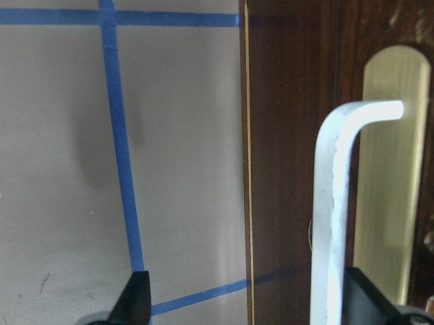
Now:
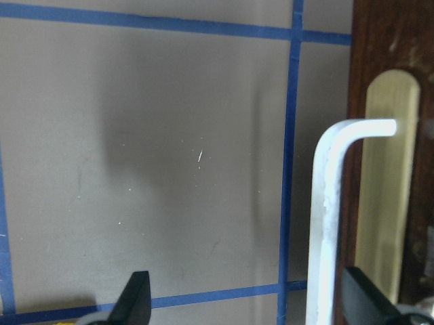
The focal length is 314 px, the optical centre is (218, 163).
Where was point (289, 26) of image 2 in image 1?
[96, 7]
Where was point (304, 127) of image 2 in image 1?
[139, 130]
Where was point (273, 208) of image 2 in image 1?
[115, 228]
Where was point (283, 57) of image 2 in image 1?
[94, 47]
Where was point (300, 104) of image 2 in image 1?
[128, 103]
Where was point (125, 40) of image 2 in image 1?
out of view
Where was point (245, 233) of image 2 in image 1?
[82, 263]
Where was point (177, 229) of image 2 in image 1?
out of view
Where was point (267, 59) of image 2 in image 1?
[72, 51]
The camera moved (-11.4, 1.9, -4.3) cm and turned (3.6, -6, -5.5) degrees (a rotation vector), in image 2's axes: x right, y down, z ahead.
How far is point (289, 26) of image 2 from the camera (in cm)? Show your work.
Match in image 1: (96, 7)
Lens distortion: small
With the camera's turn undone = (96, 7) rotated by (-3.6, 6, 5.5) degrees = (149, 27)
Parallax in x = 149 - 289 = -140 px
Pixels from centre = 149 - 218 = -69 px
Depth = (focal length * move right - pixels from centre * move ahead) / parallax = (314 * (-11.4) - (-69) * (-4.3)) / (-140) = (-3579.6 - 296.7) / (-140) = -3876.3 / (-140) = 27.7 cm
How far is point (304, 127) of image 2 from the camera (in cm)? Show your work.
Match in image 1: (139, 130)
Lens distortion: small
With the camera's turn undone = (139, 130) rotated by (-3.6, 6, 5.5) degrees = (176, 145)
Parallax in x = 176 - 304 = -128 px
Pixels from centre = 176 - 218 = -42 px
Depth = (focal length * move right - pixels from centre * move ahead) / parallax = (314 * (-11.4) - (-42) * (-4.3)) / (-128) = (-3579.6 - 180.6) / (-128) = -3760.2 / (-128) = 29.4 cm
